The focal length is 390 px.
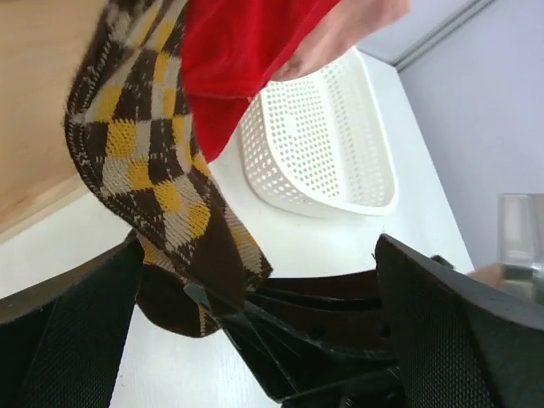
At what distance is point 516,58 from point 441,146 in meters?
0.228

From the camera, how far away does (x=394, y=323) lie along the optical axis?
129 millimetres

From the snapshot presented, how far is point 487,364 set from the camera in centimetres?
7.7

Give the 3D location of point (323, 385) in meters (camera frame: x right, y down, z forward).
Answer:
(0.024, 0.084, 0.183)

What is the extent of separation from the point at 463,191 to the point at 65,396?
0.920 m

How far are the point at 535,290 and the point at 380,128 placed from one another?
52.3cm

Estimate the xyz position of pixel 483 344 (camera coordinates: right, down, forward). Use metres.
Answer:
(0.041, 0.028, 0.078)

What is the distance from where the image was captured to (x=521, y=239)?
13.1 centimetres

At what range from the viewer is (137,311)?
36.6 cm

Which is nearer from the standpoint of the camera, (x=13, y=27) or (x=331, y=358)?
(x=331, y=358)

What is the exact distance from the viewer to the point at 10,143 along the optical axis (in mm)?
349

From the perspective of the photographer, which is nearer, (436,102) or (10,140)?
(10,140)

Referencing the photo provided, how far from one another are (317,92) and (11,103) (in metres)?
0.483

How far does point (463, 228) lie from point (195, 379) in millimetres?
710

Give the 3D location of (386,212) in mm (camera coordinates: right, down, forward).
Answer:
(153, 11, 527)

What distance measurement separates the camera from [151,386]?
0.349 metres

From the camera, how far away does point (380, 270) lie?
0.143 meters

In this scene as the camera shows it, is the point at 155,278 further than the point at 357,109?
No

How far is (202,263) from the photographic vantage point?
15.2cm

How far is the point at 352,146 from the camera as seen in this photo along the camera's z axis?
0.646m

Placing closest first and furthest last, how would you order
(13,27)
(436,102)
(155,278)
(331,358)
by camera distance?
(331,358)
(155,278)
(13,27)
(436,102)

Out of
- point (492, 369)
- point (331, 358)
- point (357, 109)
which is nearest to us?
point (492, 369)
